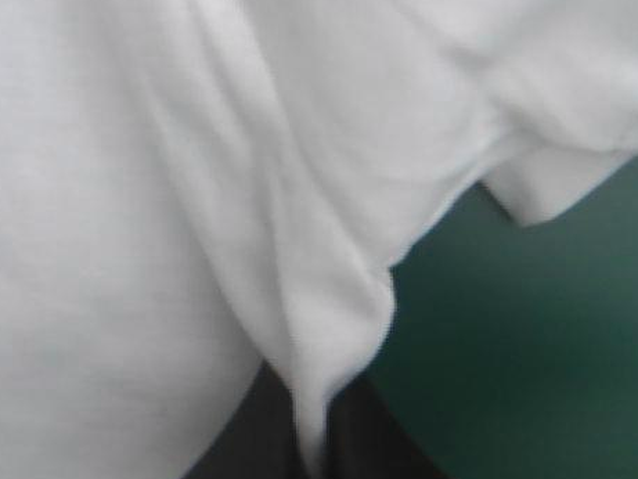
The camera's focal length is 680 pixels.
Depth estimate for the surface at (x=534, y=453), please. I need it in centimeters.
The depth is 13.5 centimeters.
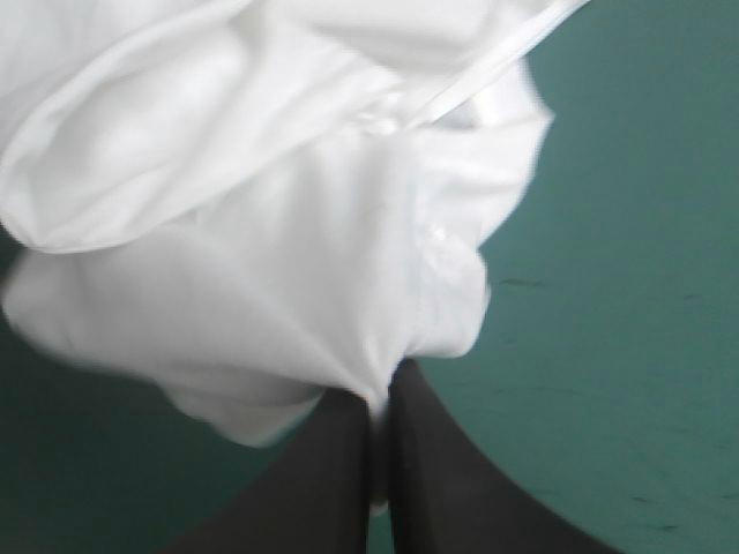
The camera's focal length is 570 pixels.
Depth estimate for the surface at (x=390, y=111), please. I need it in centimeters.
The depth is 22.1 centimeters.
